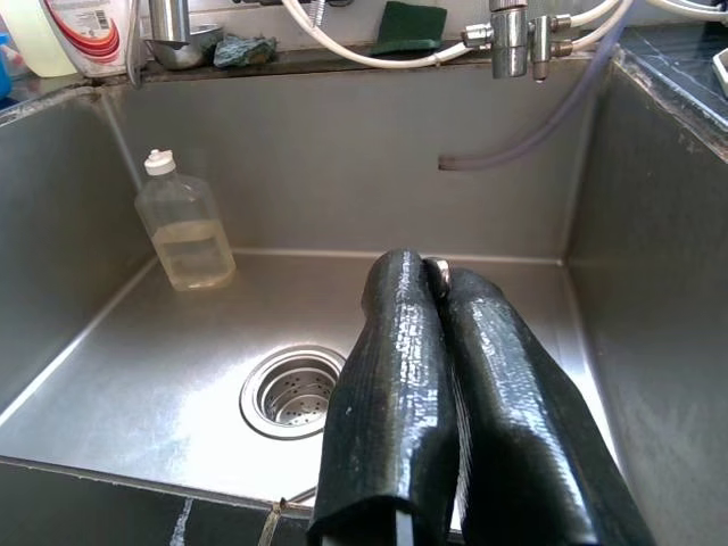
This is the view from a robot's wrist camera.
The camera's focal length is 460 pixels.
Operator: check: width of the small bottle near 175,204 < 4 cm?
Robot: no
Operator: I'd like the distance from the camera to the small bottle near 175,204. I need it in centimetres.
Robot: 49.4 cm
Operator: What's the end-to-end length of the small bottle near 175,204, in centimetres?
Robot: 17.6 cm
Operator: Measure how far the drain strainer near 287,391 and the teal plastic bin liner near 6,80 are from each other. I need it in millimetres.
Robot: 405 mm
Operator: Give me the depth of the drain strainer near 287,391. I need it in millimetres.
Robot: 436 mm
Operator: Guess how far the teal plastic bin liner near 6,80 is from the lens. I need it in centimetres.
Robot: 43.6 cm
